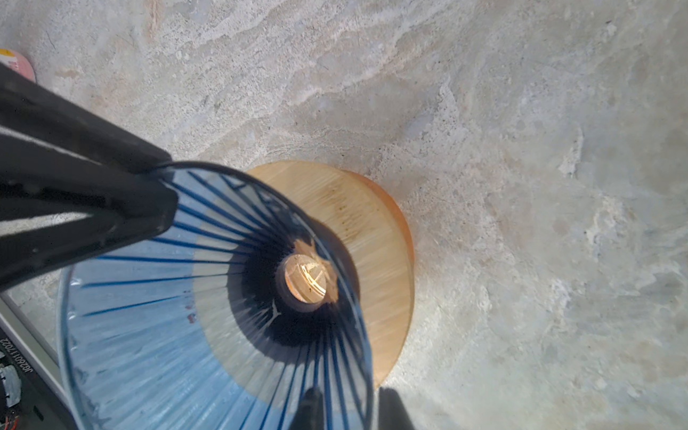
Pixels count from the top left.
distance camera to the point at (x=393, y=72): 23 cm
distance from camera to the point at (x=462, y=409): 23 cm
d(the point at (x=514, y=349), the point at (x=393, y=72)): 18 cm
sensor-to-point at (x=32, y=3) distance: 32 cm
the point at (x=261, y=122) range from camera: 26 cm
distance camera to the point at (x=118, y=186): 9 cm
